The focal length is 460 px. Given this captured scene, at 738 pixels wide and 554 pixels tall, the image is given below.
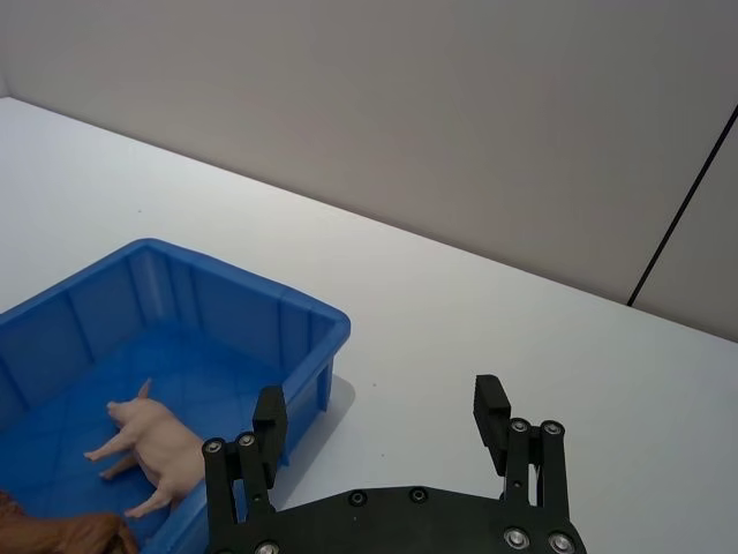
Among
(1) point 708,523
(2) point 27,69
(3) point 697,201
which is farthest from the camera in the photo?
(2) point 27,69

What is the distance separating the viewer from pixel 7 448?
0.26 meters

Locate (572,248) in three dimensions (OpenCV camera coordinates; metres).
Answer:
(0.213, -0.031, 0.480)

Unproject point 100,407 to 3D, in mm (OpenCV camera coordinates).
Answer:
(-172, 83, 286)

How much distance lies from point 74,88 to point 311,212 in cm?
43.1

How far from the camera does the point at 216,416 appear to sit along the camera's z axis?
0.29m

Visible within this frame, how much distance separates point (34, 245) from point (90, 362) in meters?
0.19

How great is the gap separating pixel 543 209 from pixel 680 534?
30.2 centimetres

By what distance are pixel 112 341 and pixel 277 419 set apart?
224 millimetres

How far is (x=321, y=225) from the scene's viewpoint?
0.50m

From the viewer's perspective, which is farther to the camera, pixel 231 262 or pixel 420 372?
pixel 231 262

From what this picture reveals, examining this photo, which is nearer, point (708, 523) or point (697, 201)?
point (708, 523)

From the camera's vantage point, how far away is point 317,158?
1.798 ft

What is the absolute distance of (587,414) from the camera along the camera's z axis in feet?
1.10

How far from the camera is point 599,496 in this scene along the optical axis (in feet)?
0.94

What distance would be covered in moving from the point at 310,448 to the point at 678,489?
24.4 cm

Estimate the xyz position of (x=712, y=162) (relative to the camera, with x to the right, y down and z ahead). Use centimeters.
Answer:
(30.2, -10.3, 39.8)

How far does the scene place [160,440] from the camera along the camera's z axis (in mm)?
246

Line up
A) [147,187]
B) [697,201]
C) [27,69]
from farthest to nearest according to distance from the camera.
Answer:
[27,69]
[147,187]
[697,201]

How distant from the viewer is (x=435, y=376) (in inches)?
13.64

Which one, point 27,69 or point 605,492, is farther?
point 27,69

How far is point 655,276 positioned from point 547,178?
0.492ft

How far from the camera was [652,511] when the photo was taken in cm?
28.2
